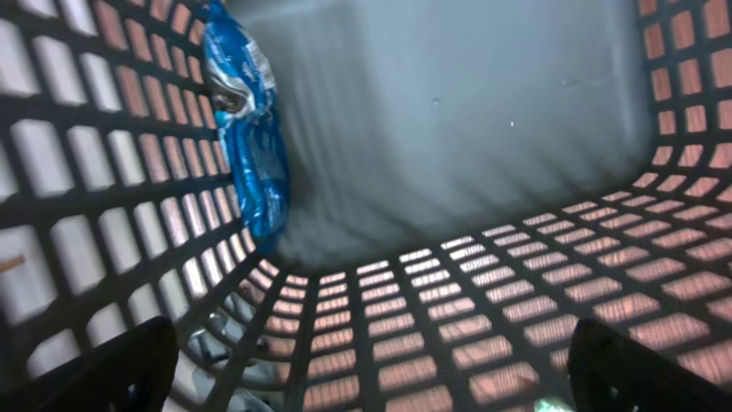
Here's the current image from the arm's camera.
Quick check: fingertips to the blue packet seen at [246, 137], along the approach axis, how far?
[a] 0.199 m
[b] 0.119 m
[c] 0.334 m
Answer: a
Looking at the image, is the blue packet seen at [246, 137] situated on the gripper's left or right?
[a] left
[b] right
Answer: a
